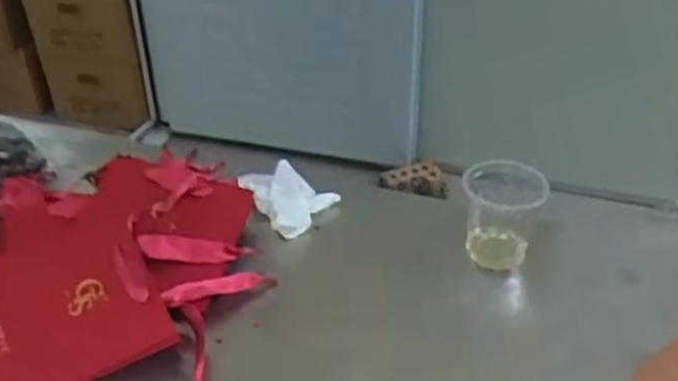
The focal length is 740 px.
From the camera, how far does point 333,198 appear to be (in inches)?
29.14

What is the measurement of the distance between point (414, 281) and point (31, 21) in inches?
78.35

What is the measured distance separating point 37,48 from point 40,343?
198.9cm

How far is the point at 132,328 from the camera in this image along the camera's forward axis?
0.566m

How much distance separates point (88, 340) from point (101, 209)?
14.4cm

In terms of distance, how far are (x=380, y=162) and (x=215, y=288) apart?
6.022 ft

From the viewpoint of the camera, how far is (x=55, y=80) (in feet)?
7.895

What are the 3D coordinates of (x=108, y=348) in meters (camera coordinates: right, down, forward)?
(-0.173, 0.119, 0.555)

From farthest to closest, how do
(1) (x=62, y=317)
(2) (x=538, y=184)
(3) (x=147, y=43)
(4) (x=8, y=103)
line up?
(4) (x=8, y=103), (3) (x=147, y=43), (2) (x=538, y=184), (1) (x=62, y=317)

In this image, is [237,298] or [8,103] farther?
[8,103]

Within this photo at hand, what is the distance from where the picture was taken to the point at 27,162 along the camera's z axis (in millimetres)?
765

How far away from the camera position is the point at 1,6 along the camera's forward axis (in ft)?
7.441

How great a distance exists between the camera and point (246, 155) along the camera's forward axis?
238.4 centimetres

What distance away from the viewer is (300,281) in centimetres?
65.4

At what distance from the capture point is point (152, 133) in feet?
8.192

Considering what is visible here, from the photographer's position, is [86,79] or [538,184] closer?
[538,184]

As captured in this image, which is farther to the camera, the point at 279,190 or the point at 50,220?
the point at 279,190

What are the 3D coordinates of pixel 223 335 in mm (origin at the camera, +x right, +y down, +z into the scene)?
(-93, 117, 595)

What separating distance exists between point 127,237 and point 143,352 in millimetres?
106

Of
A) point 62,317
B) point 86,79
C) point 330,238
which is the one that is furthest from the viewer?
point 86,79

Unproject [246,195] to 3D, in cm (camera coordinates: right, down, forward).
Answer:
(-8.8, 0.5, 70.8)

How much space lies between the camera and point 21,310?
0.575 meters

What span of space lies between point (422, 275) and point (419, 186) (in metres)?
1.499
